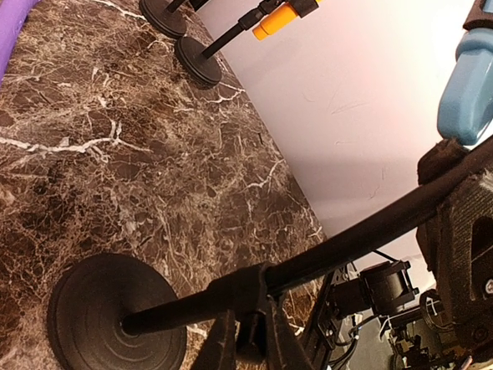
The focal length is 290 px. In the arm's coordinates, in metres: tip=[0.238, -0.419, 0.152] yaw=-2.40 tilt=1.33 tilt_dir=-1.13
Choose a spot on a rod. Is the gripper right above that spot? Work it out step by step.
Rod: pixel (359, 232)
Going straight down, the gripper lands at: (97, 340)
Error right in the picture ~ 0.008 m
Error up in the picture ~ 0.024 m
Picture right, in the arm's axes = (cos(yaw), sin(yaw)) = (cos(-2.40), sin(-2.40)) = (-0.737, -0.675)
Picture up, in the arm's axes = (-sin(yaw), cos(yaw)) = (0.675, -0.737)
Move = error right * picture right + error up * picture up = 0.008 * (-0.737, -0.675) + 0.024 * (0.675, -0.737) = (0.010, -0.023) m
Target = tip + move = (0.238, -0.419) + (0.010, -0.023) = (0.248, -0.442) m
Distance to move = sqrt(0.010**2 + (-0.023)**2) = 0.025 m
Lined up (within 0.02 m)? 0.025 >= 0.02, so no
